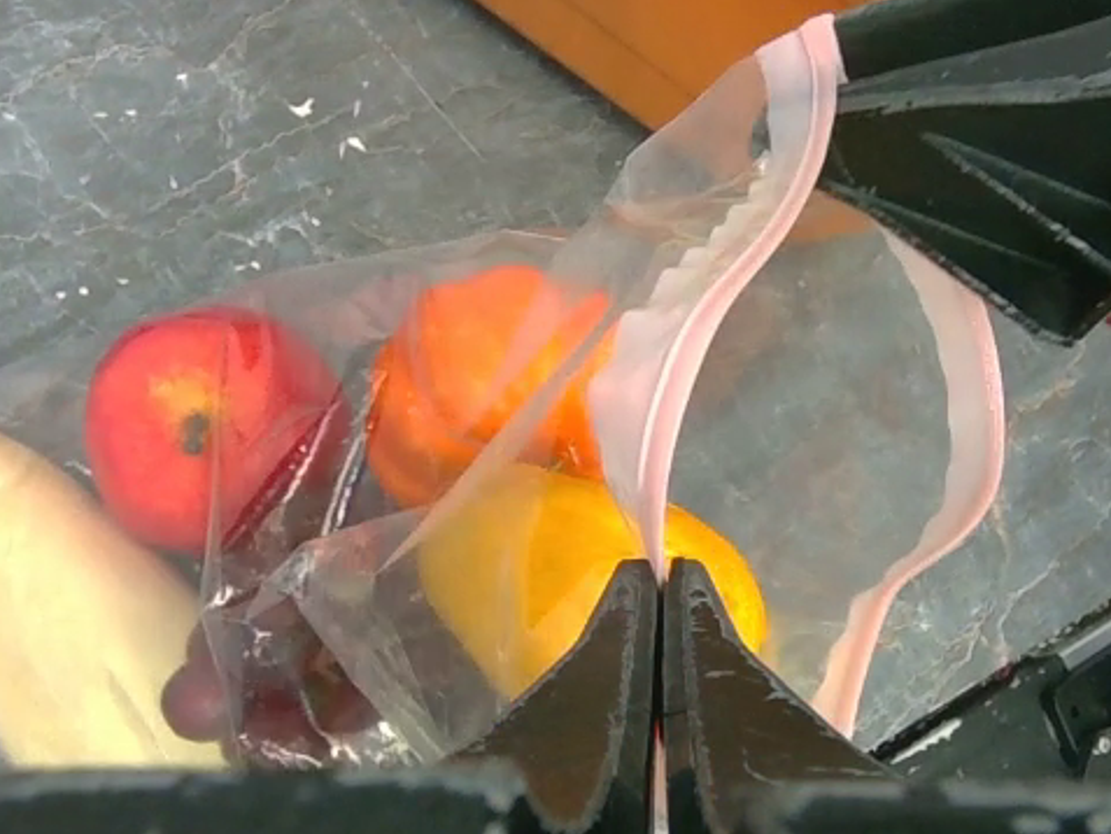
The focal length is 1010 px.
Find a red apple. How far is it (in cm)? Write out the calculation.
Pixel: (217, 399)
Opposite edges: (98, 490), (306, 344)
Apparent size = √((306 − 98)² + (490 − 344)²) = 254 px
Physical size ≈ 7.3 cm
Distance from the camera = focal length × physical size ÷ apparent size = 1010 × 7.3 ÷ 254 = 29.0 cm
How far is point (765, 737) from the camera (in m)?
0.085
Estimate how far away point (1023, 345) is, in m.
0.571
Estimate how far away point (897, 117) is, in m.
0.190
